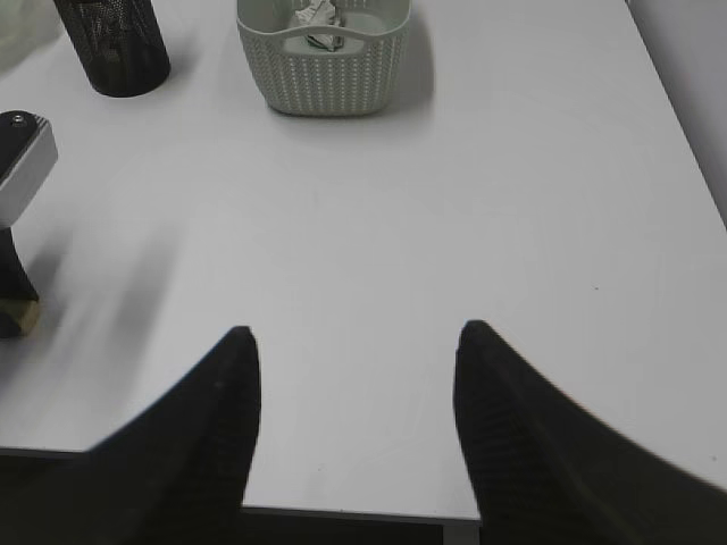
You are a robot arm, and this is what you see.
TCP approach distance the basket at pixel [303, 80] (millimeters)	387
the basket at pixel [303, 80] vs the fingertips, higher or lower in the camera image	higher
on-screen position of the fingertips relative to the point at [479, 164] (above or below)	below
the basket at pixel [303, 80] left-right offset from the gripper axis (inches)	1.6 left
